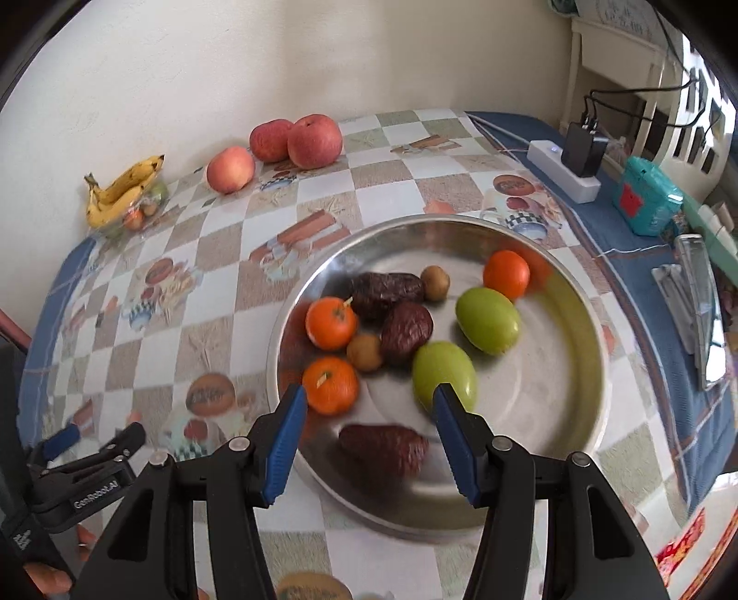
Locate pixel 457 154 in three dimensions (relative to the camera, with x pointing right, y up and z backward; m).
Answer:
(0.123, 0.224, -0.330)

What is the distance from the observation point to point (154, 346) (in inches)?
9.45

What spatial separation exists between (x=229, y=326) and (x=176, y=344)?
0.068 metres

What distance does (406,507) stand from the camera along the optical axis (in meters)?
0.137

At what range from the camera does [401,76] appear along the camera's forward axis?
0.367 meters

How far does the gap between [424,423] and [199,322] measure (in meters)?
0.225

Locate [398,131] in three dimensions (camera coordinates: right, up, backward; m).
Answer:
(0.049, 0.296, -0.381)

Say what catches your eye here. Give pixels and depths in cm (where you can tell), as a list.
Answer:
- teal box (651,194)
- steel bowl (572,323): 17.6 cm
- white power strip (562,170): 26.9 cm
- dark date (382,450): 14.6 cm
- phone (701,304)

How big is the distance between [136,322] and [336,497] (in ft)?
1.018

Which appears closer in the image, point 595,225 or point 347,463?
point 347,463

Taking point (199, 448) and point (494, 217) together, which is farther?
point (494, 217)

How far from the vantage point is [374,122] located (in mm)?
398

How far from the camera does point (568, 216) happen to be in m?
0.245

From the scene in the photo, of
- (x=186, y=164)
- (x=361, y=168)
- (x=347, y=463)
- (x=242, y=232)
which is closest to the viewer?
(x=347, y=463)

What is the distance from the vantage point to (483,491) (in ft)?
0.200

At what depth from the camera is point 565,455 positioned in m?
0.131

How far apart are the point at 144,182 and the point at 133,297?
0.819ft

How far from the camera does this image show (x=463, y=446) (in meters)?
0.077
